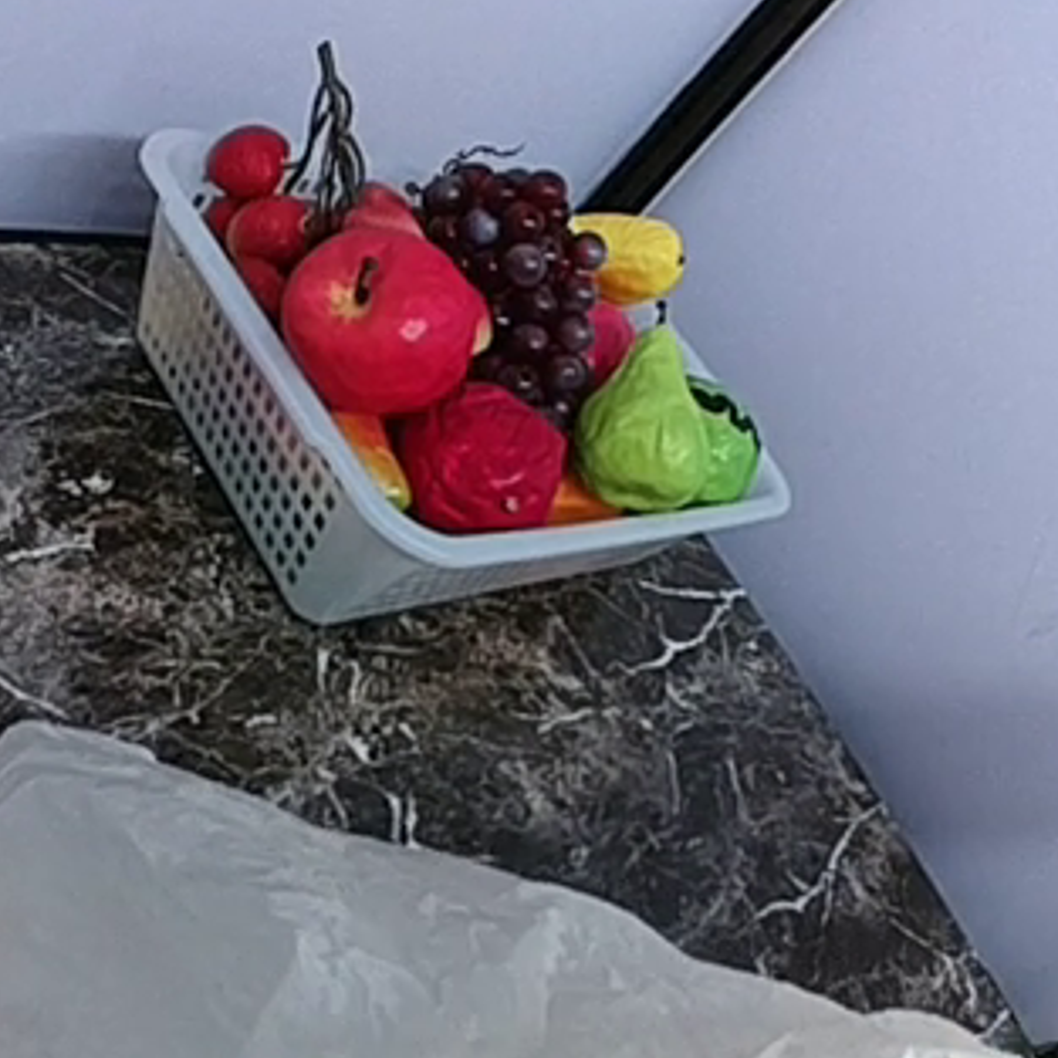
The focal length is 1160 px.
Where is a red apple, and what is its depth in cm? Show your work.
Position in the image: (380, 316)
Opposite edges: (315, 248), (442, 393)
Size in pixels = √((442 - 315)² + (393 - 248)²) = 193 px
Real size ≈ 7.5 cm
Depth = focal length × real size / size in pixels = 1160 × 7.5 / 193 = 45.1 cm
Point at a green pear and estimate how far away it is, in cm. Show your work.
Position in the image: (643, 437)
Opposite edges: (619, 373), (660, 509)
Size in pixels = √((660 - 619)² + (509 - 373)²) = 142 px
Real size ≈ 6.7 cm
Depth = focal length × real size / size in pixels = 1160 × 6.7 / 142 = 54.7 cm
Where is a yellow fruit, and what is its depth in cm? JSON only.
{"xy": [643, 268], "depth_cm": 64.0}
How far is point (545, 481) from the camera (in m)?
0.475
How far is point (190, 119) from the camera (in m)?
0.580
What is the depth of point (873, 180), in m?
0.732
